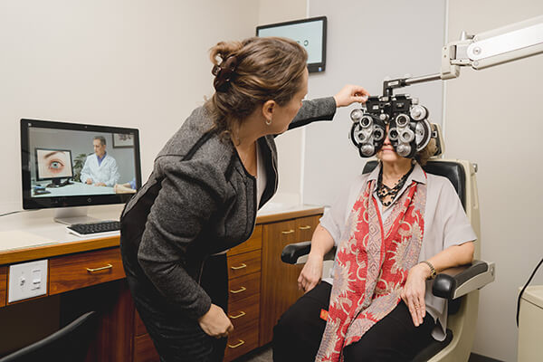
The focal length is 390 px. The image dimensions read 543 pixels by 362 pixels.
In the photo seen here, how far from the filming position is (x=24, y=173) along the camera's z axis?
60.9 inches

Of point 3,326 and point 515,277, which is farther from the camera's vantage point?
point 515,277

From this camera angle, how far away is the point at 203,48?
258 cm

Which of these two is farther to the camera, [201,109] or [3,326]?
[3,326]

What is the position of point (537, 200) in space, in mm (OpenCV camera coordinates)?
(1326, 97, 1962)

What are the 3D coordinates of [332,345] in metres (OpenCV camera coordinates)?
(0.21, 0.55, 1.33)

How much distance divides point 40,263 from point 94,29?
1.25 meters

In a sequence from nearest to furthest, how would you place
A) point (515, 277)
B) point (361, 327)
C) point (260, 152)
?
point (260, 152)
point (361, 327)
point (515, 277)

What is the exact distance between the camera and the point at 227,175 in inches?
34.0

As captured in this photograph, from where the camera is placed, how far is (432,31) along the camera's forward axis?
2252 mm

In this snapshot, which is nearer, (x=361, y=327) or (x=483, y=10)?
(x=361, y=327)

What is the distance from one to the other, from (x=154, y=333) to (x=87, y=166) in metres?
1.04

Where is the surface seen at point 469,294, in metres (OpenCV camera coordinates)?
(0.73, 0.42, 1.45)

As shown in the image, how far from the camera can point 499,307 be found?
2068 millimetres

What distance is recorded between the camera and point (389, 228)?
147 centimetres

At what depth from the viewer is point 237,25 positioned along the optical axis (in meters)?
2.83

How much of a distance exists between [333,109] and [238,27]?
5.83 ft

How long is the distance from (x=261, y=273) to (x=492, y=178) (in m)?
1.33

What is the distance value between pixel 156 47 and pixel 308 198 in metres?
1.39

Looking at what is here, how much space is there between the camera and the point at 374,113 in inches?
61.3

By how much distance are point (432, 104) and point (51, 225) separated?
205 cm

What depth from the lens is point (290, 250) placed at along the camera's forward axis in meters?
1.58

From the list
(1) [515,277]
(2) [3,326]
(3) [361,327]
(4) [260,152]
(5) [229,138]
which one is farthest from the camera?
(1) [515,277]
